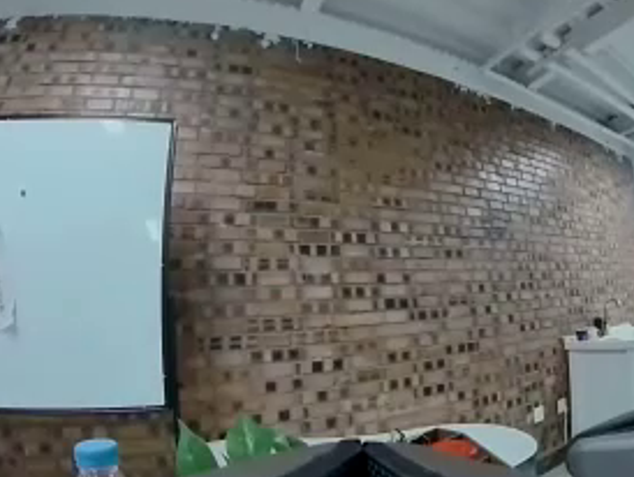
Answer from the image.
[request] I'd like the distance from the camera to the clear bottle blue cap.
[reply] 0.200 metres
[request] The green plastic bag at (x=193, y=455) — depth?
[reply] 0.319 metres
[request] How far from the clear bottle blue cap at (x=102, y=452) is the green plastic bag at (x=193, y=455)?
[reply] 0.133 metres
